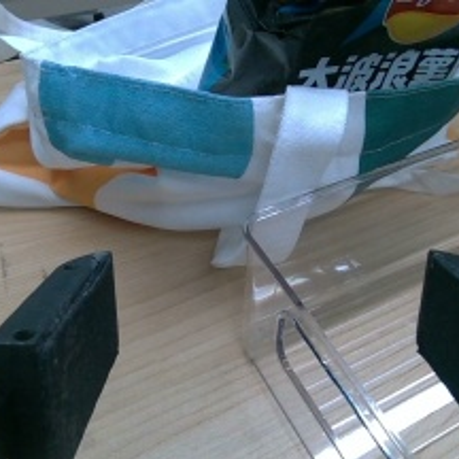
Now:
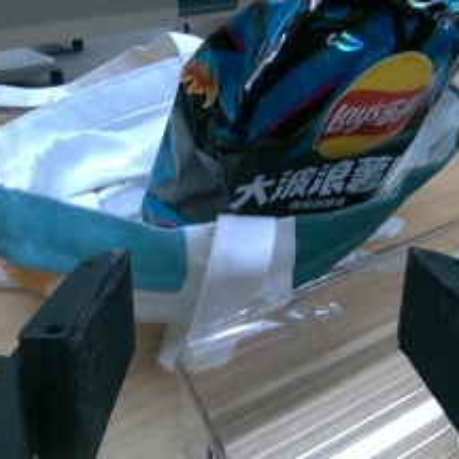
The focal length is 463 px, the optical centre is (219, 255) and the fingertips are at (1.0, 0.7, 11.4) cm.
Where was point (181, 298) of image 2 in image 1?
[243, 184]
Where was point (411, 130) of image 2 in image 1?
out of view
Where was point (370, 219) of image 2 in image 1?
[441, 106]
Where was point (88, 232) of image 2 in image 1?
[149, 108]
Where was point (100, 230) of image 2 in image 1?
[163, 104]
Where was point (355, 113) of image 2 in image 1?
out of view
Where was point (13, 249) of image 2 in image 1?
[71, 133]
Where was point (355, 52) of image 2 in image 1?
out of view
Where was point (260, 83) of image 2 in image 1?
out of view
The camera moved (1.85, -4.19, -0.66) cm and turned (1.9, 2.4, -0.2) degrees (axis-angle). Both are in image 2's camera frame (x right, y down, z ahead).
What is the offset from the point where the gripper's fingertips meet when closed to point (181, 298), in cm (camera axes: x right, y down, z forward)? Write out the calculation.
Match in image 1: (243, 184)
Lens distortion: small
With the camera's turn undone = (243, 184) rotated by (-1.9, -2.4, 0.2) degrees = (224, 200)
Parallax in y = 200 - 298 = -98 px
Pixels from centre = 200 - 255 = -55 px
Depth = (focal length * move down - pixels from centre * move ahead) / parallax = (463 * (-4.19) - (-55) * (-0.66)) / (-98) = (-1939.97 - 36.3) / (-98) = -1976.27 / (-98) = 20.2 cm
Right of the camera = (x - centre x) * depth / focal length = (181 - 219) * 20.2 / 463 = -1.7 cm
Down from the camera = (y - centre y) * depth / focal length = (298 - 255) * 20.2 / 463 = 1.9 cm
Offset = (right, down, depth) - fingertips = (-1.7, 1.9, 20.2) - (1.0, 0.7, 11.4) = (-2.7, 1.2, 8.8) cm
Between the fingers? no
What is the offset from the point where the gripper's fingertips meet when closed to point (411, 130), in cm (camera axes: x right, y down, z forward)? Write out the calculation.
Match in image 1: out of view, so can't triangulate
Estimated depth ~ 22.9 cm
Right of the camera = (x - centre x) * depth / focal length = (411 - 219) * 22.9 / 463 = 9.5 cm
Down from the camera = (y - centre y) * depth / focal length = (130 - 255) * 22.9 / 463 = -6.2 cm
Offset = (right, down, depth) - fingertips = (9.5, -6.2, 22.9) - (1.0, 0.7, 11.4) = (8.5, -6.9, 11.5) cm
Between the fingers? no
